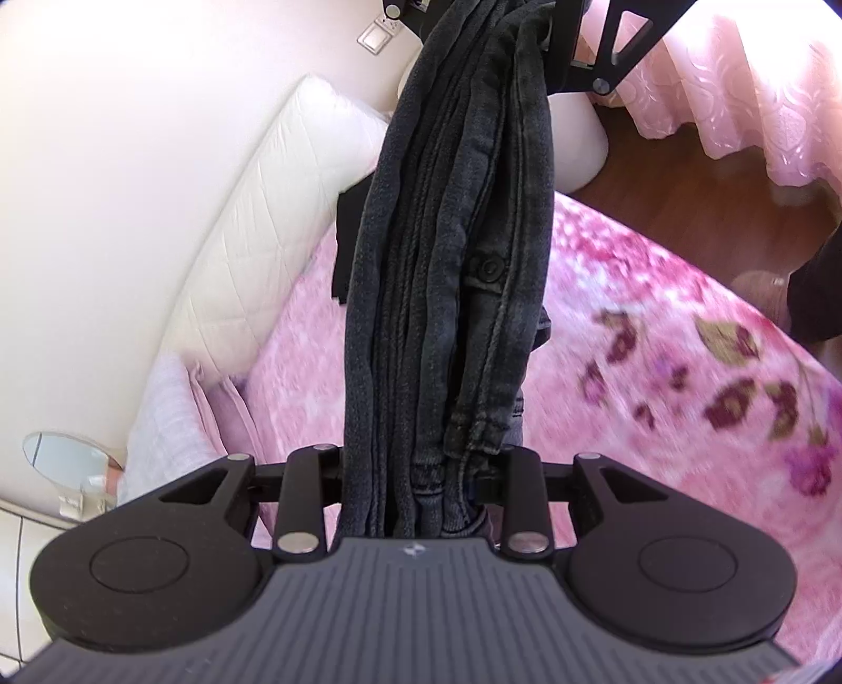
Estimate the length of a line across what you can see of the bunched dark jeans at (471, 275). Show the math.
Actual size ~ 4.7 cm
Endpoints: (352, 269), (546, 279)
Size in the image = sqrt((546 - 352)**2 + (279 - 269)**2) = 194 px
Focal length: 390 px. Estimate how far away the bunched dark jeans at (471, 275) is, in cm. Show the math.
Depth = focal length * actual size / size in the image = 390 * 4.7 / 194 = 9.4 cm
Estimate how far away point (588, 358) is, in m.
0.437
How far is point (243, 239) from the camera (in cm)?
93.3
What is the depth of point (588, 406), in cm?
42.2
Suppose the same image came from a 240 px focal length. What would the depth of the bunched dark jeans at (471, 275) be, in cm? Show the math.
Depth = focal length * actual size / size in the image = 240 * 4.7 / 194 = 5.8 cm
